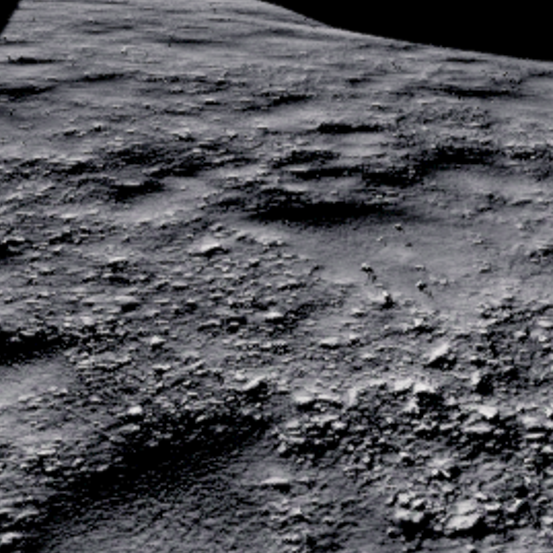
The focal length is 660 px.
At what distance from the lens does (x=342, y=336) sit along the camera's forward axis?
10.9 feet

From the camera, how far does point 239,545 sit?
2230mm

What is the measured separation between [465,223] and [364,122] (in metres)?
2.30

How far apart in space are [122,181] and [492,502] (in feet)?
11.8

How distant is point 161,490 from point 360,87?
624cm

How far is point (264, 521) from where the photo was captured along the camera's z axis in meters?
2.32

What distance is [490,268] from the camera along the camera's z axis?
3990 mm

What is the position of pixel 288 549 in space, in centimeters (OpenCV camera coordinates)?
(4, 93, 222)

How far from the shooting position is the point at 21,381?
2.96 meters

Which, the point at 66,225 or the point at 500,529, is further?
the point at 66,225

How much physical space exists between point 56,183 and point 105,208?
0.61 m

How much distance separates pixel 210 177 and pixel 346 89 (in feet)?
10.2

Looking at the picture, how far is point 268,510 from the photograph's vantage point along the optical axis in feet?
7.75

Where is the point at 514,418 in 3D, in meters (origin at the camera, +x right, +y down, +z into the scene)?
(1.04, 0.62, 2.82)

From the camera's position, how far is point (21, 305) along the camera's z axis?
3496 mm

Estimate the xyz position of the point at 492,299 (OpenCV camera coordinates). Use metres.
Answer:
(1.22, 0.13, 3.68)

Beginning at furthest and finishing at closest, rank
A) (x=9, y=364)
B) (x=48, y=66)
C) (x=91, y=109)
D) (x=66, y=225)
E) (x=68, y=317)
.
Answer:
(x=48, y=66), (x=91, y=109), (x=66, y=225), (x=68, y=317), (x=9, y=364)

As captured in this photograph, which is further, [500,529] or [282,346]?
[282,346]

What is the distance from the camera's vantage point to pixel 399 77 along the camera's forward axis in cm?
830

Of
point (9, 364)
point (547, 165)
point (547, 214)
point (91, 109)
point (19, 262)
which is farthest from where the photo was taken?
point (91, 109)

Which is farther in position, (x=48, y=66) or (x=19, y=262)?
(x=48, y=66)

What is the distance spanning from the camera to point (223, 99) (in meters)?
6.95

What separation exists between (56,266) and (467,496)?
2609 millimetres
